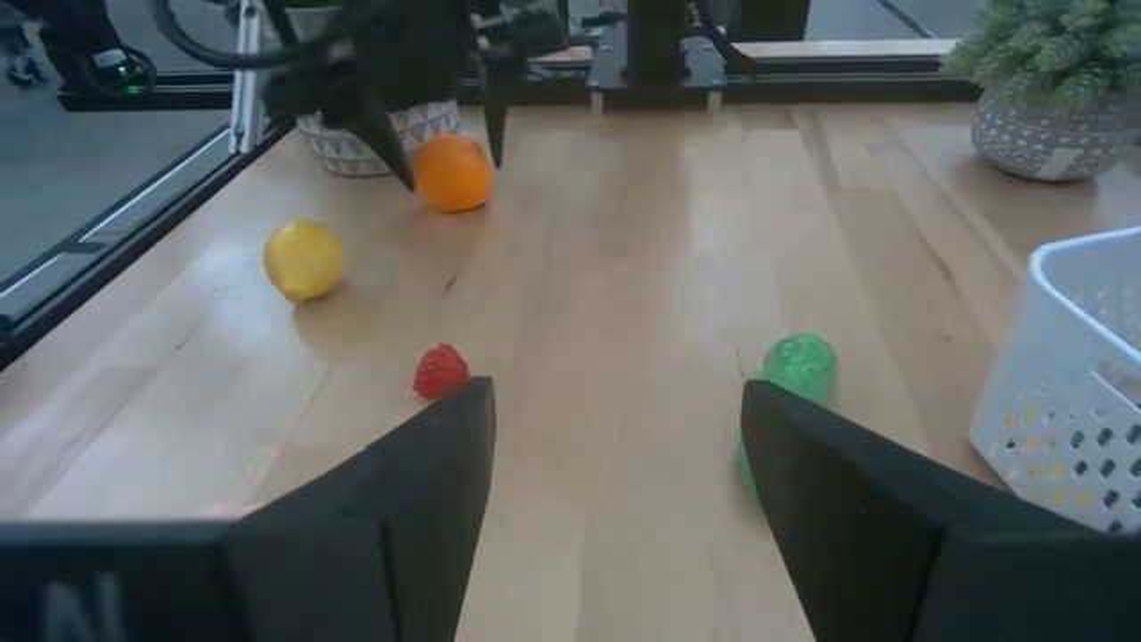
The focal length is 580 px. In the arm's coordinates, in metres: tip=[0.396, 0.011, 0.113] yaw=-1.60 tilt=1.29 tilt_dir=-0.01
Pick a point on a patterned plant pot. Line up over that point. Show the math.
Patterned plant pot: pixel (1047, 145)
Where the gripper would land: below the image
Error right in the image: about 0.299 m
Error up in the image: about 0.292 m
Image right, in the arm's axes = (cos(yaw), sin(yaw)) = (cos(-1.60), sin(-1.60)) = (-0.029, -1.000)
Image up, in the arm's axes = (-sin(yaw), cos(yaw)) = (1.000, -0.029)
Move = error right * image right + error up * image up = 0.299 * (-0.029, -1.000) + 0.292 * (1.000, -0.029) = (0.283, -0.307) m
New position = tip + move = (0.396, 0.011) + (0.283, -0.307) = (0.679, -0.296) m
Distance to move = sqrt(0.283^2 + (-0.307)^2) = 0.418 m
Lined up to begin with (within 0.02 m)? 0.418 >= 0.02, so no
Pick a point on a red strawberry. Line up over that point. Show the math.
Red strawberry: pixel (441, 377)
Where the gripper would land: below the image
Error right in the image: about -0.078 m
Error up in the image: about 0.126 m
Image right, in the arm's axes = (cos(yaw), sin(yaw)) = (cos(-1.60), sin(-1.60)) = (-0.029, -1.000)
Image up, in the arm's axes = (-sin(yaw), cos(yaw)) = (1.000, -0.029)
Move = error right * image right + error up * image up = -0.078 * (-0.029, -1.000) + 0.126 * (1.000, -0.029) = (0.128, 0.074) m
New position = tip + move = (0.396, 0.011) + (0.128, 0.074) = (0.524, 0.085) m
Distance to move = sqrt(0.128^2 + 0.074^2) = 0.148 m
Lined up to begin with (within 0.02 m)? 0.148 >= 0.02, so no
